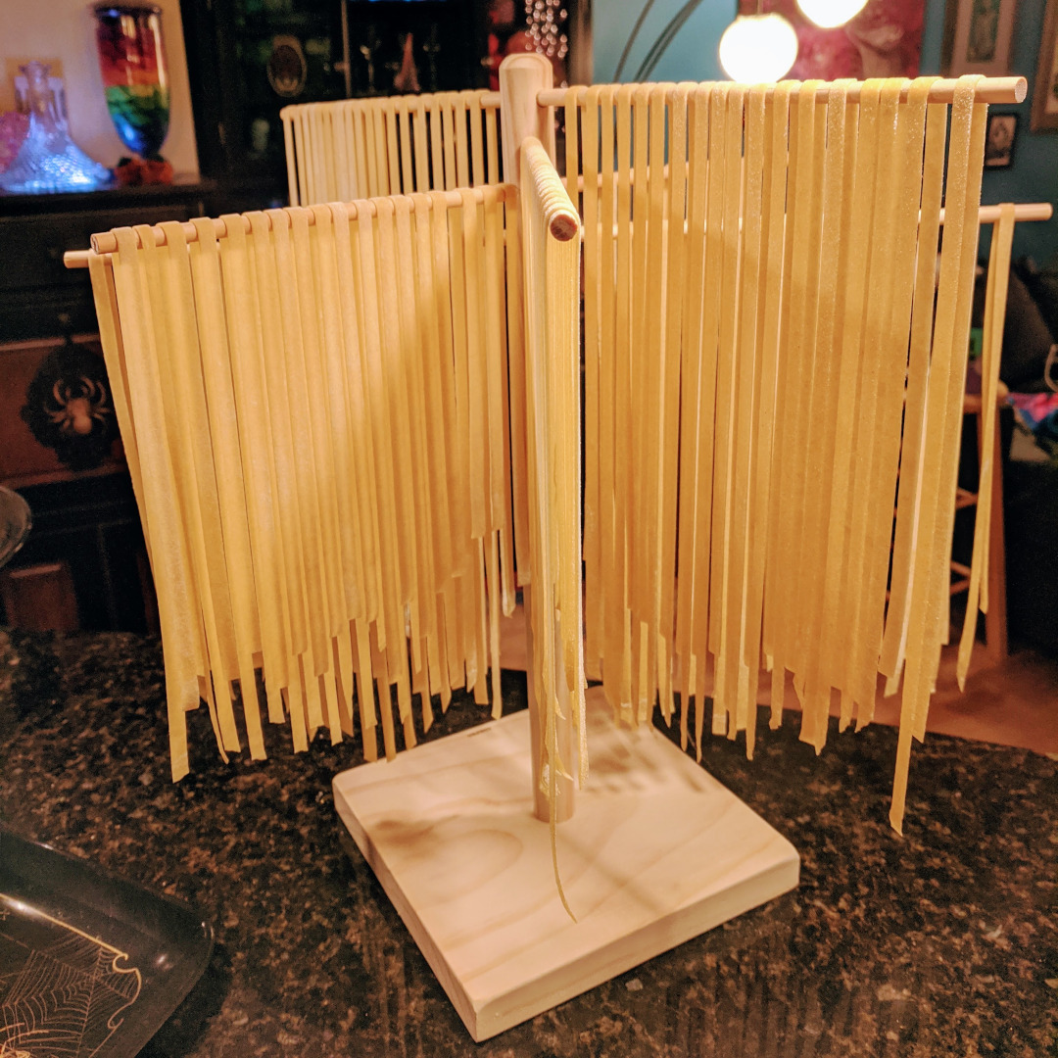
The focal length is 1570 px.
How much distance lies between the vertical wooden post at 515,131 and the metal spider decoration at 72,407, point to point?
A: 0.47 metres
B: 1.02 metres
B: 1.02 metres
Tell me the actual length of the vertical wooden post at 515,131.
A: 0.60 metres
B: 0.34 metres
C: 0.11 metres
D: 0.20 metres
B: 0.34 metres
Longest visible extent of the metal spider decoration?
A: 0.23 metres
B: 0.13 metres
B: 0.13 metres
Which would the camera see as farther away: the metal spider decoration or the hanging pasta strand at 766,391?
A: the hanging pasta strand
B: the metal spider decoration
B: the metal spider decoration
